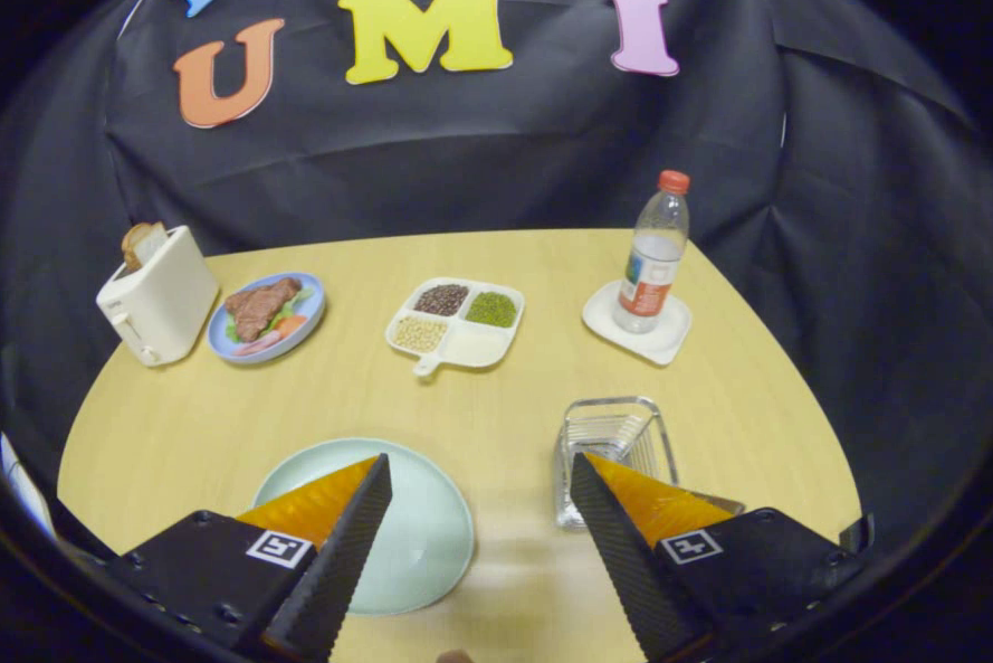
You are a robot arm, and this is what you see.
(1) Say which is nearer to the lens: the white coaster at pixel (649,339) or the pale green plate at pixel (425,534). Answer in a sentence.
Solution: That's the pale green plate.
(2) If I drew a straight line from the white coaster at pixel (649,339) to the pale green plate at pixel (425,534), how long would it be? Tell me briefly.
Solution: Roughly 0.361m in a straight line.
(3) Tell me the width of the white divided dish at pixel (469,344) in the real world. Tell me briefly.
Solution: Maybe 0.175m.
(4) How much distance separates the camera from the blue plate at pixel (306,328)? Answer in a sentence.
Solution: The camera is 0.430m from the blue plate at pixel (306,328).
